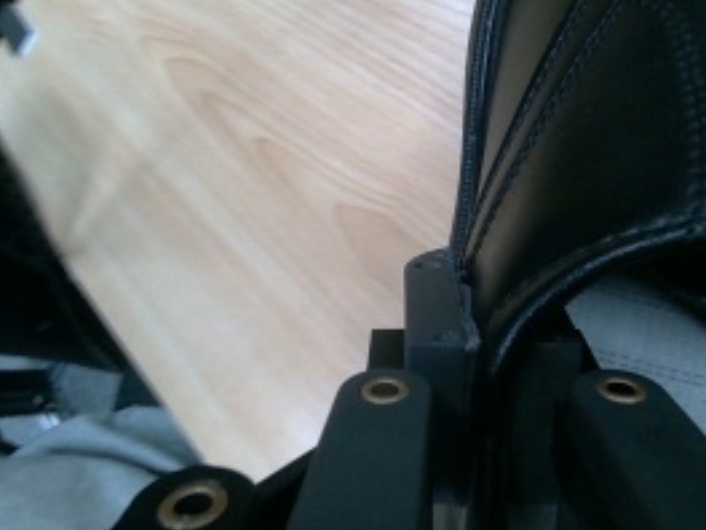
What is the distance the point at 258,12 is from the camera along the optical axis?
0.953 feet

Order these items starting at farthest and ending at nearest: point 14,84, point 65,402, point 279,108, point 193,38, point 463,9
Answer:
1. point 65,402
2. point 14,84
3. point 193,38
4. point 279,108
5. point 463,9

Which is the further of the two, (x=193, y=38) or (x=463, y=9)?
(x=193, y=38)

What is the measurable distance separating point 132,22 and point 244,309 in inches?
7.60

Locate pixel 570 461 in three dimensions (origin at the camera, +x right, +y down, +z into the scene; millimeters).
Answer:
(28, 25, 72)

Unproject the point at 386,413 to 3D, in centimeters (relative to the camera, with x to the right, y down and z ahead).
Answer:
(0.4, 1.8, 7.0)

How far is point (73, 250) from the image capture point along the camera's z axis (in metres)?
0.346

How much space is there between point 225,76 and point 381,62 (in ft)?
0.299

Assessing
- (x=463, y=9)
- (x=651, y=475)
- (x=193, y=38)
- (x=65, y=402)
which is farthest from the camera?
(x=65, y=402)

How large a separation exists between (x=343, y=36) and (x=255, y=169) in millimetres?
72

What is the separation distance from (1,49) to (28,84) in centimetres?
5.2

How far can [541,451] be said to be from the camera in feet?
0.268

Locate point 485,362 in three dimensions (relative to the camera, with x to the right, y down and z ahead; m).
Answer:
(0.019, 0.014, 0.080)

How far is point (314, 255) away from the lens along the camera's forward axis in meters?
0.249

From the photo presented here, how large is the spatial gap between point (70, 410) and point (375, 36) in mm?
1414

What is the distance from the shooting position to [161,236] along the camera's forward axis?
305 millimetres

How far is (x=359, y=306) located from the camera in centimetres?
23.3

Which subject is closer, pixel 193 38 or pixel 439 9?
pixel 439 9

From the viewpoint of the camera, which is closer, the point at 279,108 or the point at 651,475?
the point at 651,475

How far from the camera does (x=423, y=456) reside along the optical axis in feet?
0.201

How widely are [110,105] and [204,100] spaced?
7.7cm

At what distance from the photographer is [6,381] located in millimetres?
1411

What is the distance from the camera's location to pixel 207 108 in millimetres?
301
